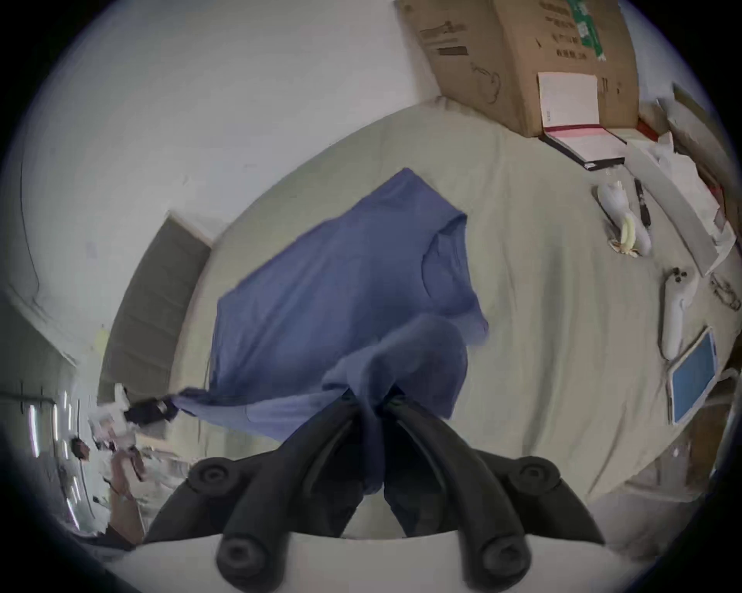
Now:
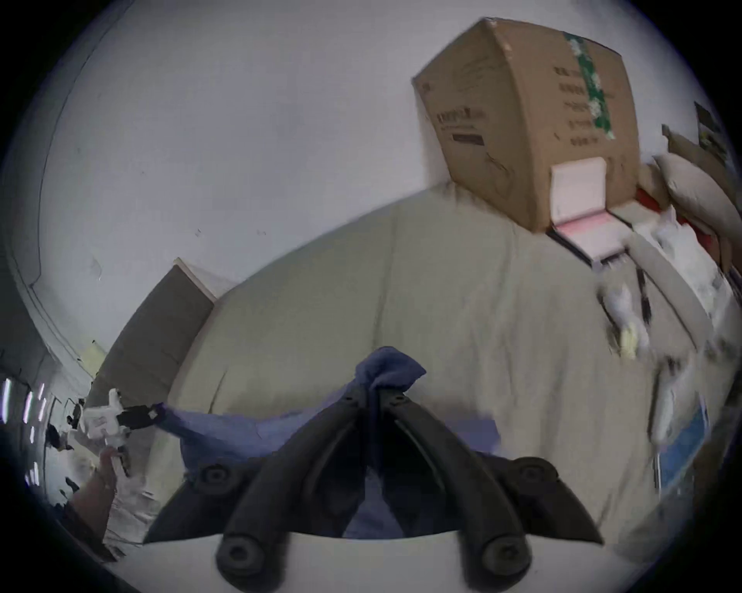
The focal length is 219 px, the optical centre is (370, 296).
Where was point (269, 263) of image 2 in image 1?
[260, 195]
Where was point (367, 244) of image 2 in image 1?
[354, 157]
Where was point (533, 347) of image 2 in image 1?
[524, 233]
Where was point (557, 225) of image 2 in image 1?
[548, 129]
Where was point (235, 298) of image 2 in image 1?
[230, 235]
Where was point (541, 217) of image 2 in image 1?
[531, 121]
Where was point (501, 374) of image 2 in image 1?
[490, 256]
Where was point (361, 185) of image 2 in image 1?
[346, 104]
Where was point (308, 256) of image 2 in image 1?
[297, 179]
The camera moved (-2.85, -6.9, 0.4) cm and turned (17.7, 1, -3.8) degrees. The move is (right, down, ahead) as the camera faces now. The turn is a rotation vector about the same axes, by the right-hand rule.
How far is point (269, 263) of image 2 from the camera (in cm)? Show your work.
Match in image 1: (260, 195)
Lens distortion: too large to triangulate
Estimated depth ≈ 111.0 cm
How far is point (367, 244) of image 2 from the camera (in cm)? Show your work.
Match in image 1: (354, 157)
Lens distortion: too large to triangulate
Estimated depth ≈ 71.5 cm
